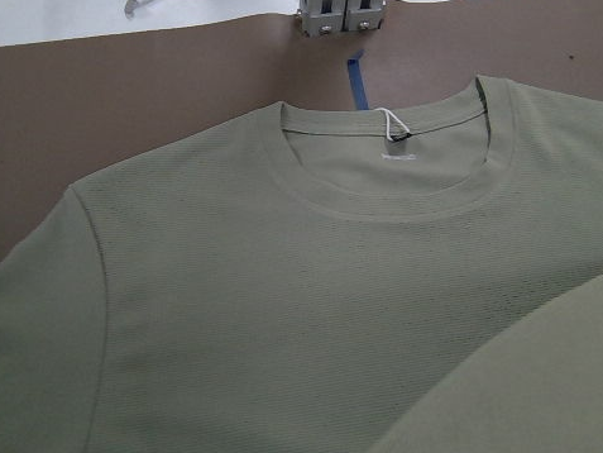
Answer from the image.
Distance, the spot at pixel column 373, row 418 to the spot at pixel column 111, row 74?
A: 13.0 in
B: 25.6 in
Answer: A
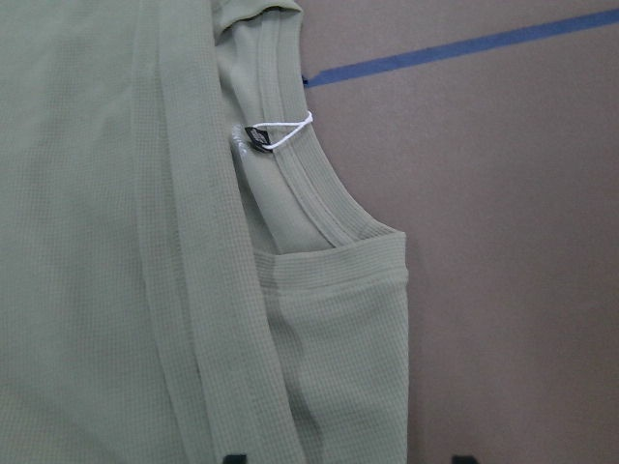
Distance, the spot at pixel column 502, row 398 to the spot at pixel column 387, row 198?
A: 4.3 in
B: 8.2 in
Answer: A
